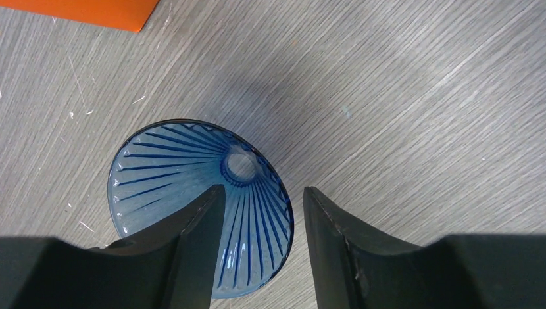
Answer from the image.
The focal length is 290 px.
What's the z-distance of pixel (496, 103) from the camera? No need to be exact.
It's 16 cm away.

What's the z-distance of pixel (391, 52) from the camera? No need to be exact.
It's 17 cm away.

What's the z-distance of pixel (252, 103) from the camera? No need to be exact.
It's 19 cm away.

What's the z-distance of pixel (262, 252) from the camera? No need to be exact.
It's 15 cm away.

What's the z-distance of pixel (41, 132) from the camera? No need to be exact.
It's 24 cm away.

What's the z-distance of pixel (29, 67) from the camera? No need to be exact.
It's 22 cm away.

